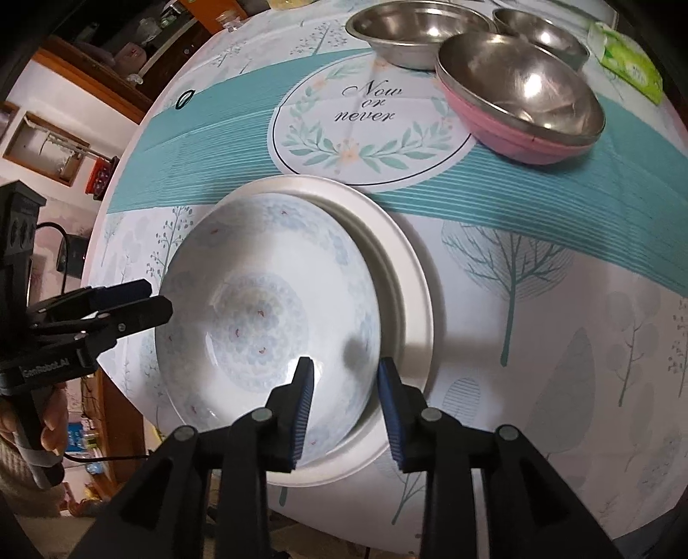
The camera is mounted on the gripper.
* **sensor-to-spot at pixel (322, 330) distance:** 15.5 cm
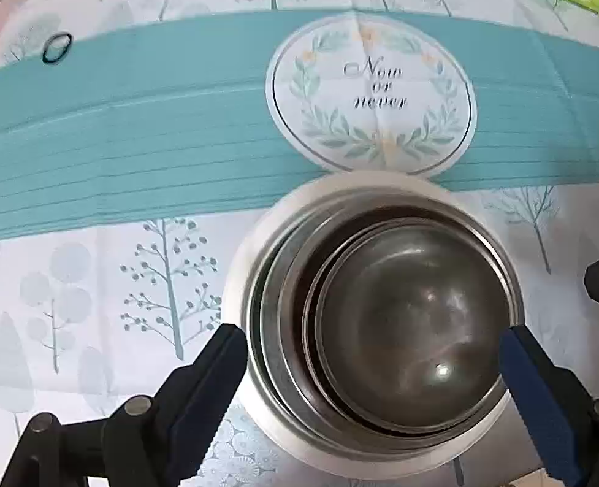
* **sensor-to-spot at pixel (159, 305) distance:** 26.4 cm
